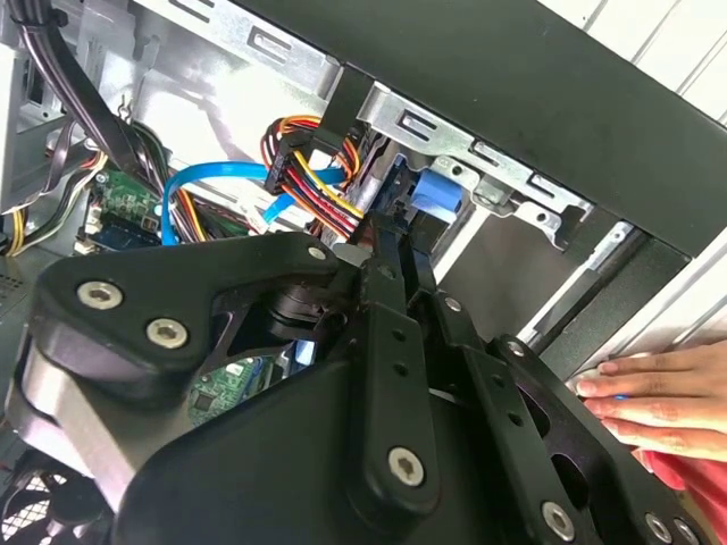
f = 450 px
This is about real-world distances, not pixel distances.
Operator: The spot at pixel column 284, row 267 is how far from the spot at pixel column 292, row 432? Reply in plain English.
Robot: Estimated: 1.6 in.
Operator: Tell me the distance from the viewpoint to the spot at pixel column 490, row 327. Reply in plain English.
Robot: Around 8.6 in.
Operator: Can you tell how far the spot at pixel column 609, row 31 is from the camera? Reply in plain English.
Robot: Close to 10.7 in.
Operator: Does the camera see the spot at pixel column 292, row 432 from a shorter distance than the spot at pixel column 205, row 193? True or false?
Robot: true
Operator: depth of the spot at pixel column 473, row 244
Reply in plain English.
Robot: Somewhere near 12.0 in.
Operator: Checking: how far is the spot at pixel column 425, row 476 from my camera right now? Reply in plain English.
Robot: Its depth is about 2.5 in.
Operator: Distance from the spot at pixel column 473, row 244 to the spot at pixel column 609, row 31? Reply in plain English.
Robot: Roughly 6.0 in.
